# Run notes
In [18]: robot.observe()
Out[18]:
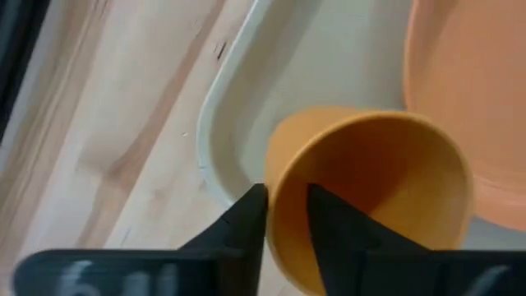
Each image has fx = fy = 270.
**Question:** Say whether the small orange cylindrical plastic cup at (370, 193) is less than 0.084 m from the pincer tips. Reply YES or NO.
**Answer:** YES

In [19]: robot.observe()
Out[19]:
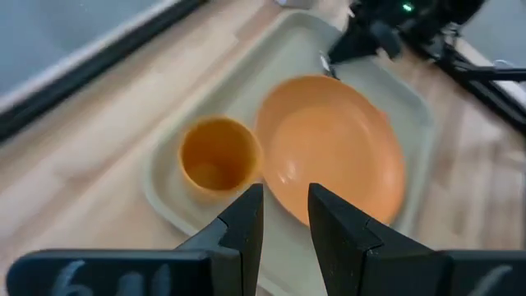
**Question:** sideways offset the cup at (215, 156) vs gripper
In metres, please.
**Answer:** For the cup at (215, 156): 0.071 m to the left.

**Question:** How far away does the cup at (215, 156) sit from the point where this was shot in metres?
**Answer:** Estimated at 0.323 m.

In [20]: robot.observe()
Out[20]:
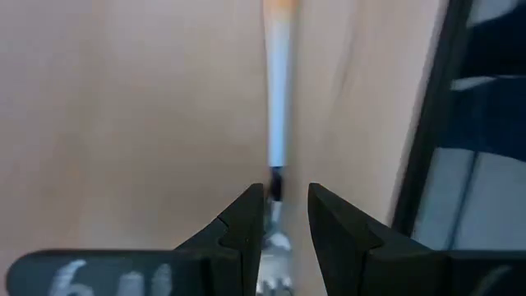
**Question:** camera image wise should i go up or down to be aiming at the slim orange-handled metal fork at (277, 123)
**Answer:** Shift up, then it points at the slim orange-handled metal fork at (277, 123).

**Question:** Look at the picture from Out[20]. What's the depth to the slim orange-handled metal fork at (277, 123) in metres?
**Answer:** That's 0.115 m.

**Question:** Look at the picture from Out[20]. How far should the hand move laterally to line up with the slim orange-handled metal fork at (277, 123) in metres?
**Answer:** Estimate: 0.005 m to the left.

